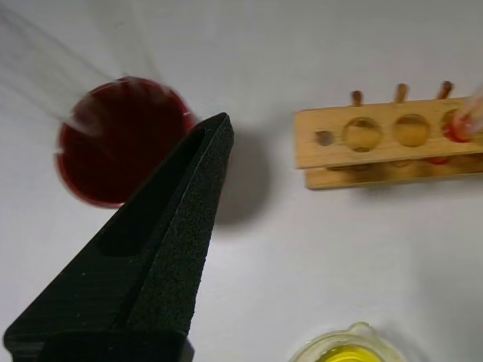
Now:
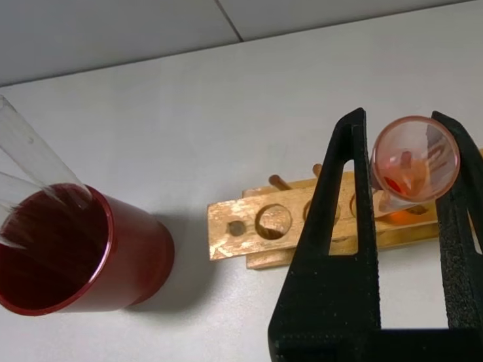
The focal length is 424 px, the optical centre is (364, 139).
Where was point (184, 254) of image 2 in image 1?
[235, 168]
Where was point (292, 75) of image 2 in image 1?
out of view
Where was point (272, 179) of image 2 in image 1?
[355, 95]
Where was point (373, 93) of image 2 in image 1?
[434, 27]
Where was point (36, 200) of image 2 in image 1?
[110, 90]
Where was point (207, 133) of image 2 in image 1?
[261, 50]
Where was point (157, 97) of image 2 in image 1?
[206, 7]
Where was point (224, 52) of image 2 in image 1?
out of view
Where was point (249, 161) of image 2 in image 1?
[305, 82]
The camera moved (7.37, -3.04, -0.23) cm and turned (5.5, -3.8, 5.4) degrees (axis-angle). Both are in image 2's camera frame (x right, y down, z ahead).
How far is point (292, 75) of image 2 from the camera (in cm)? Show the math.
Same point in image 1: out of view, so can't triangulate
Depth ≈ 41.0 cm
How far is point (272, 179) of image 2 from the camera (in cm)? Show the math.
Same point in image 1: (355, 95)
Lens distortion: small
Corrected for the turn = (355, 95) rotated by (-5.5, 3.8, -5.4) degrees = (381, 136)
Disparity in x = 381 - 272 = 109 px
Pixels from centre = 381 - 364 = 17 px
Depth = (focal length × move right - pixels from centre × move ahead) / disparity = (424 × 7.37 - 17 × (-0.23)) / 109 = (3124.88 - (-3.91)) / 109 = 3128.79 / 109 = 28.7 cm
